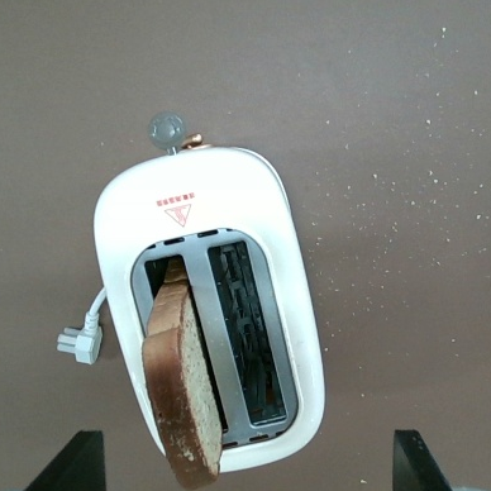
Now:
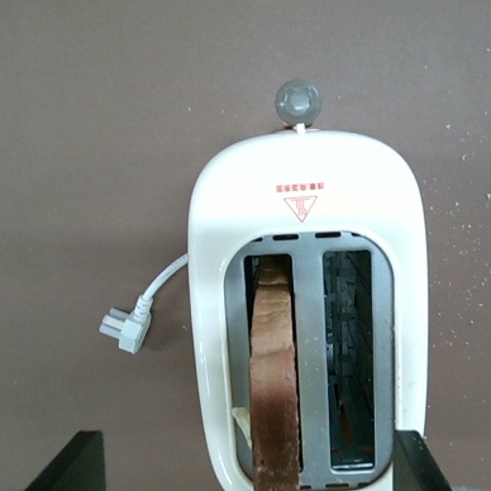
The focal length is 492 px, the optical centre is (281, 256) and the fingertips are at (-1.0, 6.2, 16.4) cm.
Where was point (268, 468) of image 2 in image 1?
[166, 419]
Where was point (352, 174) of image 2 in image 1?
[216, 181]
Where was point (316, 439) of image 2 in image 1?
[234, 402]
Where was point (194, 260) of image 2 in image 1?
[104, 272]
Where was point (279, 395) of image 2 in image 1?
[166, 362]
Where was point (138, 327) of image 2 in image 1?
[90, 340]
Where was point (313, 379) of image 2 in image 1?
[220, 353]
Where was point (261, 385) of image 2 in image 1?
[151, 357]
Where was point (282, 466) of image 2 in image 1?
[176, 415]
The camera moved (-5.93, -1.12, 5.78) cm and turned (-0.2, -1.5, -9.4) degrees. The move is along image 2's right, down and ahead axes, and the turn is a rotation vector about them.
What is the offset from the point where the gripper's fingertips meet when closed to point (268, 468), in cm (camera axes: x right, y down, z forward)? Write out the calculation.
In image 1: (166, 419)
Lens distortion: small
Corrected for the turn = (166, 419) rotated by (0.2, 1.5, 9.4) degrees = (155, 396)
Shift in x = 155 - 268 = -113 px
Pixels from centre = 155 - 281 = -126 px
Depth = (focal length · move right - pixels from centre · move ahead) / shift = (492 · (-5.93) - (-126) · 5.78) / (-113) = (-2917.56 - (-728.28)) / (-113) = -2189.28 / (-113) = 19.4 cm
Right of the camera = (x - centre x) · depth / focal length = (268 - 281) · 19.4 / 492 = -0.5 cm
Down from the camera = (y - centre y) · depth / focal length = (468 - 256) · 19.4 / 492 = 8.4 cm
Offset = (right, down, depth) - fingertips = (-0.5, 8.4, 19.4) - (-1.0, 6.2, 16.4) = (0.5, 2.2, 3.0) cm
Between the fingers? no
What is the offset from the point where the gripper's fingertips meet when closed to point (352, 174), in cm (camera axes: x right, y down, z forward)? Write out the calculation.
In image 1: (216, 181)
Lens distortion: small
Corrected for the turn = (216, 181) rotated by (0.2, 1.5, 9.4) degrees = (242, 171)
Shift in x = 242 - 352 = -110 px
Pixels from centre = 242 - 281 = -39 px
Depth = (focal length · move right - pixels from centre · move ahead) / shift = (492 · (-5.93) - (-39) · 5.78) / (-110) = (-2917.56 - (-225.42)) / (-110) = -2692.14 / (-110) = 24.5 cm
Right of the camera = (x - centre x) · depth / focal length = (352 - 281) · 24.5 / 492 = 3.5 cm
Down from the camera = (y - centre y) · depth / focal length = (174 - 256) · 24.5 / 492 = -4.1 cm
Offset = (right, down, depth) - fingertips = (3.5, -4.1, 24.5) - (-1.0, 6.2, 16.4) = (4.5, -10.3, 8.1) cm
Between the fingers? no
